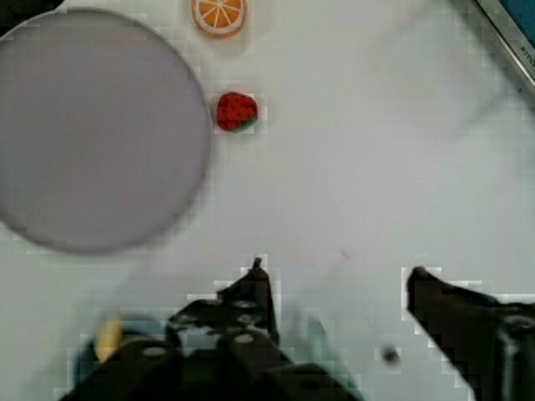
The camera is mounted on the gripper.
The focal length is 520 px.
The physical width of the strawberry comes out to 43 millimetres.
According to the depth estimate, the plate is 520 millimetres from the camera.
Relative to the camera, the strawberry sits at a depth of 536 millimetres.
